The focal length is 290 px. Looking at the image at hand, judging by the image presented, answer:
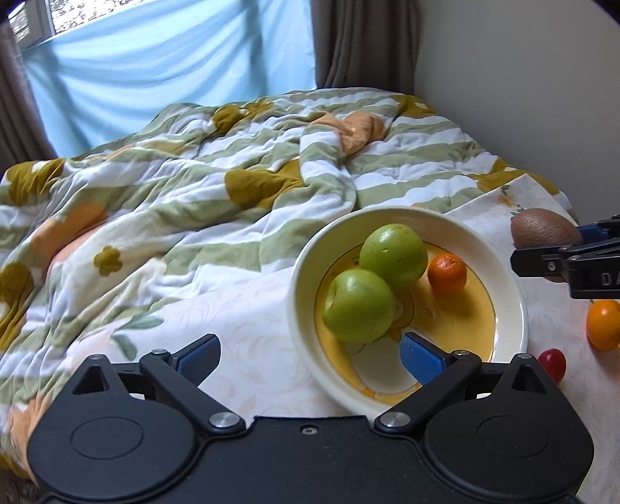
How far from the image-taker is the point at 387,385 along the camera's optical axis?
7.53 inches

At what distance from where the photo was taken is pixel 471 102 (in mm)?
816

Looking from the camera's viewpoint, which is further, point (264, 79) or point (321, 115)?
point (264, 79)

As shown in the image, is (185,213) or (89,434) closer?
(89,434)

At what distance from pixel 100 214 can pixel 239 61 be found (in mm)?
920

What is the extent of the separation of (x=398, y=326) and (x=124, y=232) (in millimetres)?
552

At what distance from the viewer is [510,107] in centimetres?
66.0

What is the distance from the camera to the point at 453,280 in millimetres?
215

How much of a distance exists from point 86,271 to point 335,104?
919mm

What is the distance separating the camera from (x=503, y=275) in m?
0.21

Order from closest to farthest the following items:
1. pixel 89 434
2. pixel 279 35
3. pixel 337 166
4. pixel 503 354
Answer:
1. pixel 89 434
2. pixel 503 354
3. pixel 337 166
4. pixel 279 35

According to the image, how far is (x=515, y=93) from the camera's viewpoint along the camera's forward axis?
0.61 metres

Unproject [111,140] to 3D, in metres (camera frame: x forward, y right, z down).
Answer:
(1.007, -0.924, -0.606)

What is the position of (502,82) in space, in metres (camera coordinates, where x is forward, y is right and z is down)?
(0.636, 0.631, -0.616)

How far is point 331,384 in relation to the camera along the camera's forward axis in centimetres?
16.8

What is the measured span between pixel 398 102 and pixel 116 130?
1.21m

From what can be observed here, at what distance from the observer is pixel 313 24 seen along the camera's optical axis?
0.88 meters

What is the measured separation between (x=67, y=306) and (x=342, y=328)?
0.57m

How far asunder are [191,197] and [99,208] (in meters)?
0.27

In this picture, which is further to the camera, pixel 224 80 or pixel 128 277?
pixel 224 80

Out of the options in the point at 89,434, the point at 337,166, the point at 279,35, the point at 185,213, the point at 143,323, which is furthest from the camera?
the point at 279,35

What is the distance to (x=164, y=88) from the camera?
0.96 m

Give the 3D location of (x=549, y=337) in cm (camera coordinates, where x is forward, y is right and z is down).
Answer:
(20.1, 23.1, 6.4)
